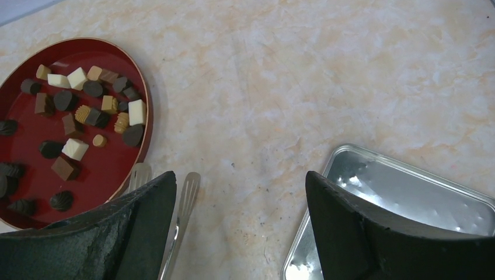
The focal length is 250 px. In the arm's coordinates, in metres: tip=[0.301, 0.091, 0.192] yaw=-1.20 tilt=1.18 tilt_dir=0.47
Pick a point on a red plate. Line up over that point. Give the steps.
Red plate: at (107, 163)
Going straight down, the gripper lands at: (275, 198)
Error right in the image ≈ -0.244 m
Error up in the image ≈ 0.053 m
Image right, in the arm's axes = (cos(yaw), sin(yaw)) = (cos(-1.20), sin(-1.20)) = (0.362, -0.932)
Image up, in the arm's axes = (-sin(yaw), cos(yaw)) = (0.932, 0.362)
Move = error right × image right + error up × image up = -0.244 × (0.362, -0.932) + 0.053 × (0.932, 0.362) = (-0.039, 0.247) m
Target = tip + move = (0.301, 0.091) + (-0.039, 0.247) = (0.262, 0.338) m
Length of the move = √((-0.039)² + 0.247²) = 0.250 m
Lined up before moving (within 0.02 m)? 0.250 ≥ 0.02, so no
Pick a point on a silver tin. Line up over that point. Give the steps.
Silver tin: at (417, 195)
Going straight down, the gripper lands at: (275, 198)
Error right in the image ≈ 0.161 m
Error up in the image ≈ 0.002 m
Image right, in the arm's axes = (cos(yaw), sin(yaw)) = (cos(-1.20), sin(-1.20)) = (0.362, -0.932)
Image up, in the arm's axes = (-sin(yaw), cos(yaw)) = (0.932, 0.362)
Move = error right × image right + error up × image up = 0.161 × (0.362, -0.932) + 0.002 × (0.932, 0.362) = (0.060, -0.149) m
Target = tip + move = (0.301, 0.091) + (0.060, -0.149) = (0.361, -0.058) m
Length of the move = √(0.060² + (-0.149)²) = 0.161 m
Lined up before moving (within 0.02 m)? 0.161 ≥ 0.02, so no
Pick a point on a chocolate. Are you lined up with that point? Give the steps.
Chocolate: at (133, 134)
Going straight down, the gripper lands at: (275, 198)
Error right in the image ≈ -0.192 m
Error up in the image ≈ 0.088 m
Image right, in the arm's axes = (cos(yaw), sin(yaw)) = (cos(-1.20), sin(-1.20)) = (0.362, -0.932)
Image up, in the arm's axes = (-sin(yaw), cos(yaw)) = (0.932, 0.362)
Move = error right × image right + error up × image up = -0.192 × (0.362, -0.932) + 0.088 × (0.932, 0.362) = (0.013, 0.211) m
Target = tip + move = (0.301, 0.091) + (0.013, 0.211) = (0.314, 0.302) m
Length of the move = √(0.013² + 0.211²) = 0.211 m
Lined up (within 0.02 m)? 0.211 ≥ 0.02, so no
